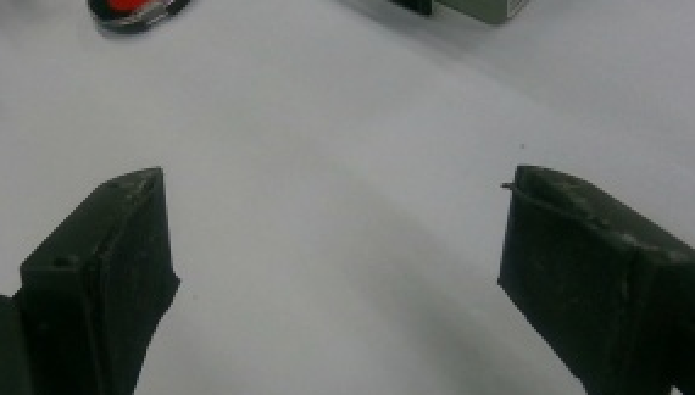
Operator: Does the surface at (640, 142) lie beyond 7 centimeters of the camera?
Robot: yep
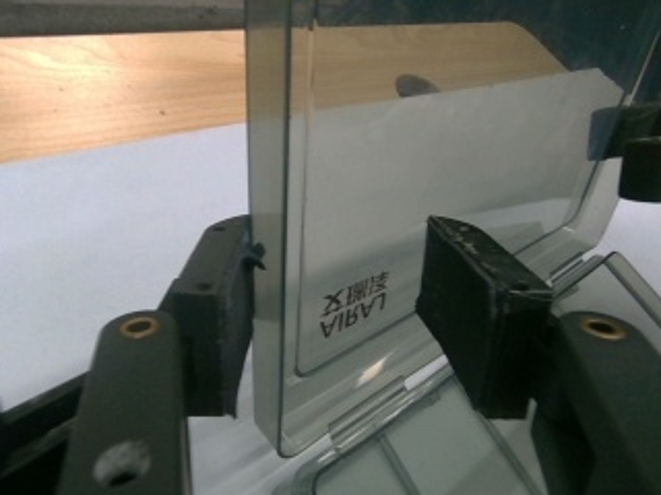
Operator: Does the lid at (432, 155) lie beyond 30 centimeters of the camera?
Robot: nope
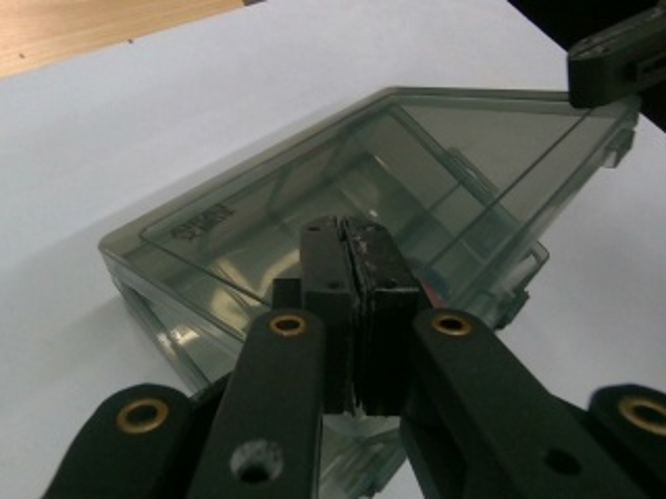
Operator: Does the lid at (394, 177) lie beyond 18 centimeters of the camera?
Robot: yep
